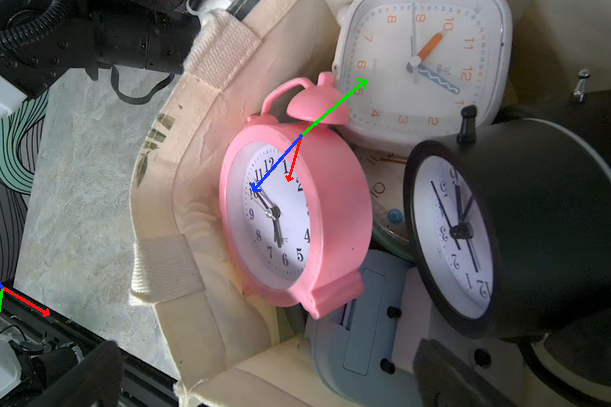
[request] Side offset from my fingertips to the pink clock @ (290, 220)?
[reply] 0.6 inches right
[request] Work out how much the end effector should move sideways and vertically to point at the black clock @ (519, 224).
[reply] 3.5 inches right, 1.2 inches up
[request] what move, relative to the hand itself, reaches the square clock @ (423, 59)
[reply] 3.6 inches right, 2.9 inches up, 4.8 inches forward
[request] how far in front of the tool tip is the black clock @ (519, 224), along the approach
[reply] 1.1 inches
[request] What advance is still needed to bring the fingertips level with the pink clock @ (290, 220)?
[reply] 3.6 inches
